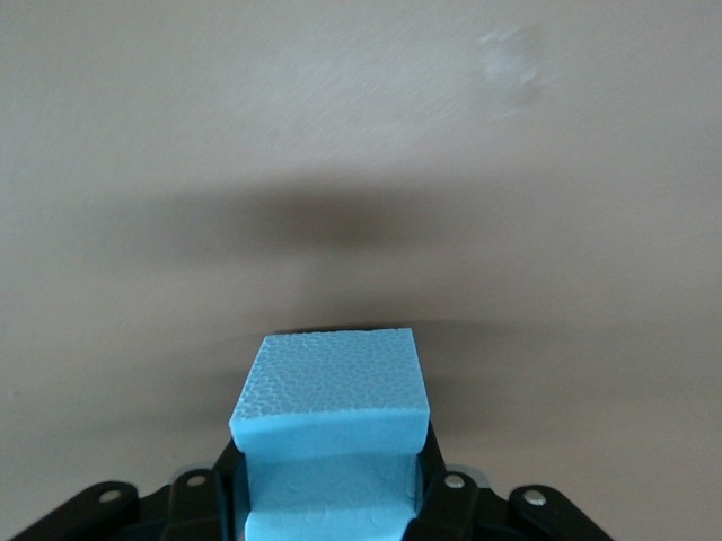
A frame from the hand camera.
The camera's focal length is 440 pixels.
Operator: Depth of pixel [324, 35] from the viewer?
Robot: The camera is 15.4 cm from pixel [324, 35].
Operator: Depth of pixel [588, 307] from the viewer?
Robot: The camera is 18.3 cm from pixel [588, 307].
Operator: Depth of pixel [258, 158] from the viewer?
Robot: The camera is 16.6 cm from pixel [258, 158].
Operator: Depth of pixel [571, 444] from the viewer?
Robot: The camera is 20.3 cm from pixel [571, 444].
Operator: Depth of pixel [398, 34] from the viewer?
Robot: The camera is 15.4 cm from pixel [398, 34].
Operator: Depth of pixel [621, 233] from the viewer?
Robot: The camera is 17.4 cm from pixel [621, 233].
